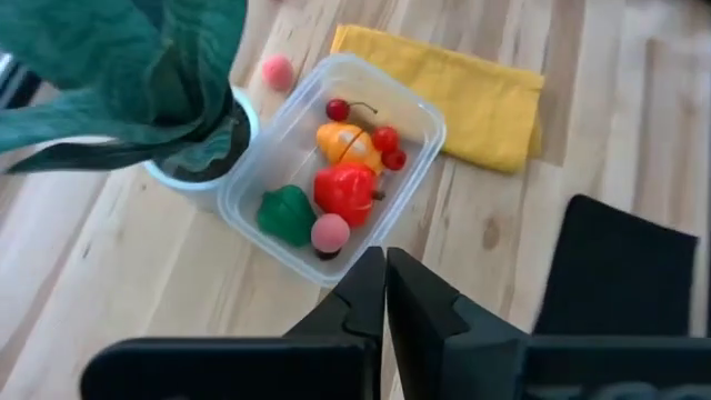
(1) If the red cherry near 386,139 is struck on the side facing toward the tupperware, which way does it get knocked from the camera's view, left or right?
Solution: right
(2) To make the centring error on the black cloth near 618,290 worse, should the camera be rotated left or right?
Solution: left
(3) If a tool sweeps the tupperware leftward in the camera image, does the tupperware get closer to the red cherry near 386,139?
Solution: no
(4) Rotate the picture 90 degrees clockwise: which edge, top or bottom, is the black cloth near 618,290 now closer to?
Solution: bottom
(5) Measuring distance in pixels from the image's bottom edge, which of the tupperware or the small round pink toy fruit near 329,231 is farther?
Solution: the tupperware
